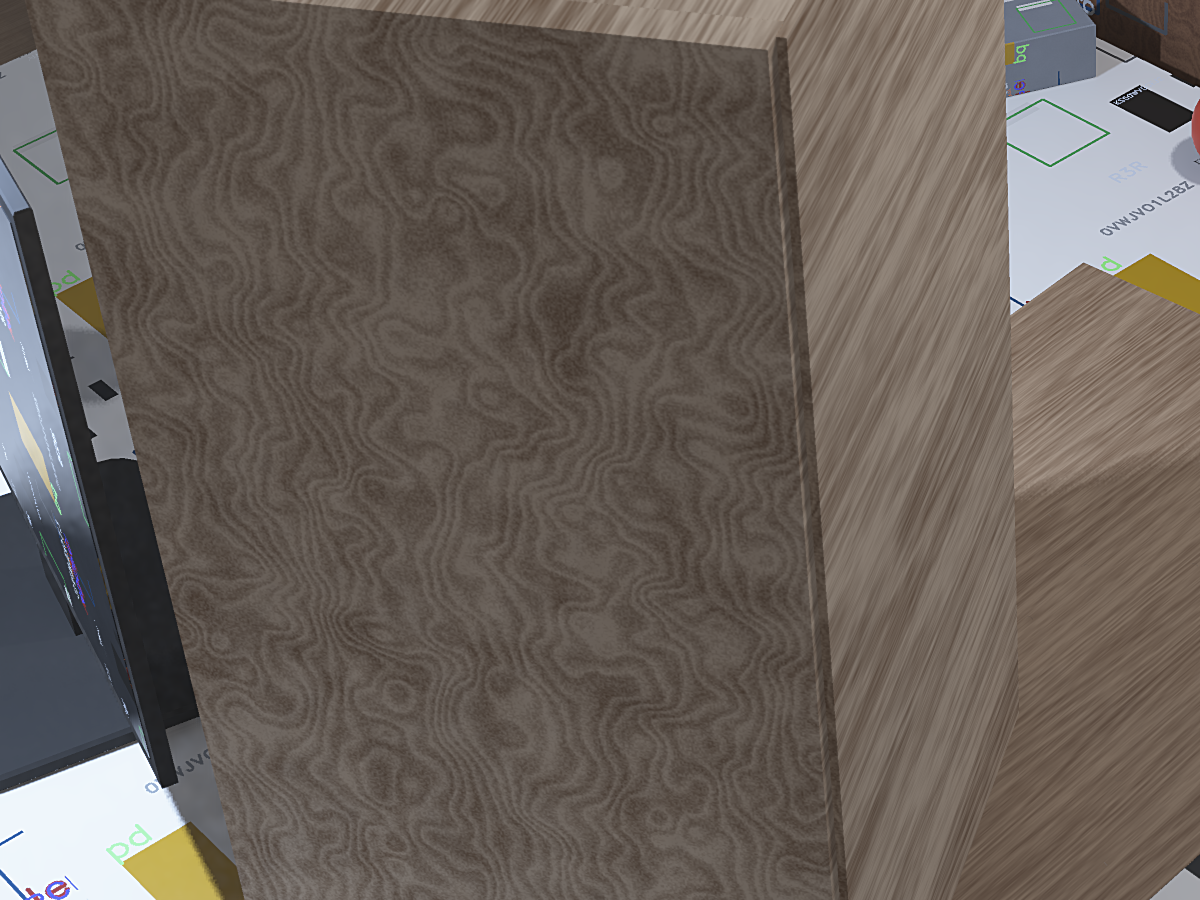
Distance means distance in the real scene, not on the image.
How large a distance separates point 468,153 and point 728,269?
0.096 meters

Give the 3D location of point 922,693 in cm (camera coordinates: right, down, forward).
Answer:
(13.5, 10.2, 129.6)

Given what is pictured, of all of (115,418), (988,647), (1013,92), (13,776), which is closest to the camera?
(988,647)

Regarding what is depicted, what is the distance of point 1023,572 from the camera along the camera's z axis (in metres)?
1.585

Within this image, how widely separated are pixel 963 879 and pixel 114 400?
24.15 inches

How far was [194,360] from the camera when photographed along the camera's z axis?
1147 mm

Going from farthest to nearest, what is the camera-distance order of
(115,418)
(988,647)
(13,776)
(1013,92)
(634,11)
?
1. (1013,92)
2. (115,418)
3. (13,776)
4. (988,647)
5. (634,11)

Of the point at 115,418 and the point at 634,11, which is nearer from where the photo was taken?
the point at 634,11

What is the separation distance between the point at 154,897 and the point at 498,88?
1.911 ft

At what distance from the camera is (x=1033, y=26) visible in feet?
6.321

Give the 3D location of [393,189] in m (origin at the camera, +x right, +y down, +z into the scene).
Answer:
(-0.071, -0.089, 1.062)

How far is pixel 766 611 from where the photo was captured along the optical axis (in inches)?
44.32

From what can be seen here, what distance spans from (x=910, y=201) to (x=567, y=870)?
308 millimetres

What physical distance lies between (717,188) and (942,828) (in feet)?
1.485

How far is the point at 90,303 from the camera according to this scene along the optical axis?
6.102 feet

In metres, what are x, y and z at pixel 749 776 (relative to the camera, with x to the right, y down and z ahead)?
(0.057, 0.124, 1.183)

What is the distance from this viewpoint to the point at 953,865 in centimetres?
140.6

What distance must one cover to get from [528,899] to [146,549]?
0.455m

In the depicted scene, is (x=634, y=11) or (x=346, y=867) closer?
(x=634, y=11)

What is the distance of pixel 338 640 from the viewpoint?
1216 millimetres

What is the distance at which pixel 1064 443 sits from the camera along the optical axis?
5.458 ft

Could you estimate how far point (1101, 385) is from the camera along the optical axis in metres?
1.700
